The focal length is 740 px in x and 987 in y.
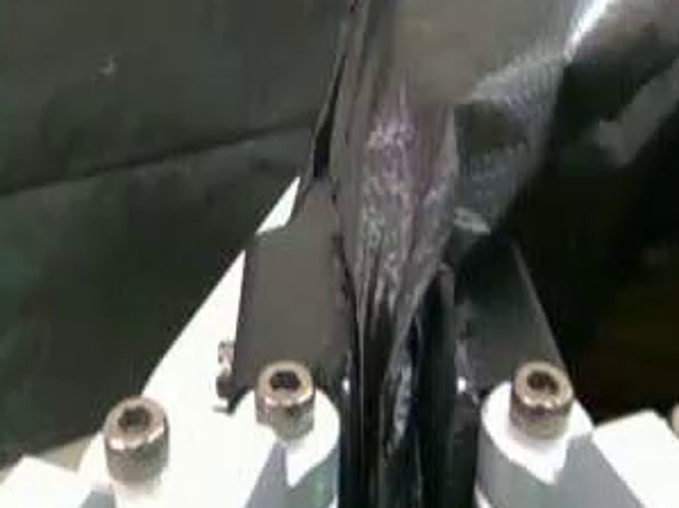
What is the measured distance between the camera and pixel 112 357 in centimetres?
40.8

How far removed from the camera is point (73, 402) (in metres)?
0.40

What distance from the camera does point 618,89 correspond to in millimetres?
110

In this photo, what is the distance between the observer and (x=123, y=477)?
80 millimetres

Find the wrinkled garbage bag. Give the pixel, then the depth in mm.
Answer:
(580, 10), 107 mm

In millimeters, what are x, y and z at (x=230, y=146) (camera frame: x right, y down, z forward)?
(-62, -46, 415)

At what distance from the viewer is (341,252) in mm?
112

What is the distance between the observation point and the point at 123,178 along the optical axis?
15.17 inches

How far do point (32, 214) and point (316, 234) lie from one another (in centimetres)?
29.4

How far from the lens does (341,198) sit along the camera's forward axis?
0.383 ft

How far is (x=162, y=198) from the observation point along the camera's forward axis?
40.0cm

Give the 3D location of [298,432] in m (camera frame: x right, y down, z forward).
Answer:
(-0.005, 0.016, 0.089)
